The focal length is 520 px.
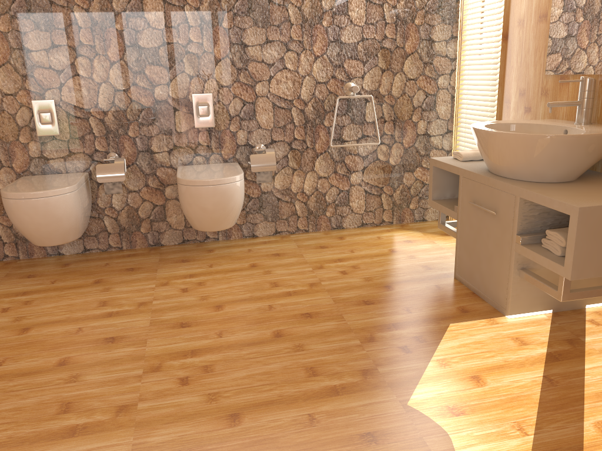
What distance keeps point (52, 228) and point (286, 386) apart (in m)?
1.63

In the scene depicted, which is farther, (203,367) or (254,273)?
(254,273)

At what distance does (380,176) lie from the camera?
347 centimetres

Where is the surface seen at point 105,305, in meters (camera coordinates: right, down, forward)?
(-0.93, 0.38, 2.48)

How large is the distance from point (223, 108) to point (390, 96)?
1061mm

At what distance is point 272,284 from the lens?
2663mm

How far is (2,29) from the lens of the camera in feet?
9.17

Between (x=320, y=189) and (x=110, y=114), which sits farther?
(x=320, y=189)

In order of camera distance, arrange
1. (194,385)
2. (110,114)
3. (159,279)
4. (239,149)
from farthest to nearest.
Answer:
(239,149), (110,114), (159,279), (194,385)

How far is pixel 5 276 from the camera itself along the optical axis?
114 inches

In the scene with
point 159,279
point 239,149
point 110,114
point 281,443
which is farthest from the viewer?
point 239,149

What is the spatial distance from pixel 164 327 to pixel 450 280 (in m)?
1.40

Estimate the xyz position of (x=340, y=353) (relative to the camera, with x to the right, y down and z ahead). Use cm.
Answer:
(15, 49, 199)

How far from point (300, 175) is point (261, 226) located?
420 millimetres

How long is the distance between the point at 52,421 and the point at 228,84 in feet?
6.89

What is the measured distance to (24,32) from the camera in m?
2.82

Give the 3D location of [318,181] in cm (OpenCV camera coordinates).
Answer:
(12, -29, 339)

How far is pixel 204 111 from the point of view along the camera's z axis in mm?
3115

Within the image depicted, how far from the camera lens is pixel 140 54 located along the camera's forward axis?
9.74 ft

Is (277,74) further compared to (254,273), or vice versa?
(277,74)

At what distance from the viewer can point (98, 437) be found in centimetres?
157

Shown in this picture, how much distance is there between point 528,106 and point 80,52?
96.6 inches

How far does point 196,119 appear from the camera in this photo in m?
3.12
